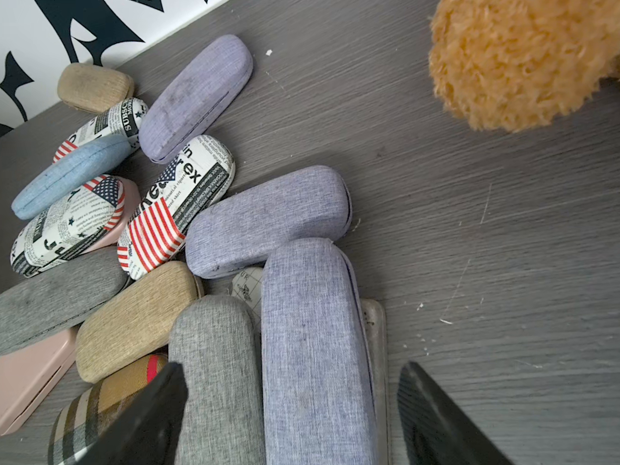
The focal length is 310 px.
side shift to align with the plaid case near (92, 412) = 18.4 centimeters left.
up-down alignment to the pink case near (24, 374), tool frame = 22.7 centimeters down.
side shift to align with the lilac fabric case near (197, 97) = 10.6 centimeters left.
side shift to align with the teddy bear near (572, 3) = 8.1 centimeters right.
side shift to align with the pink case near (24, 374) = 30.2 centimeters left.
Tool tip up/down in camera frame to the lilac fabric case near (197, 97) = Up.
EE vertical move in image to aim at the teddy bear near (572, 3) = Up.
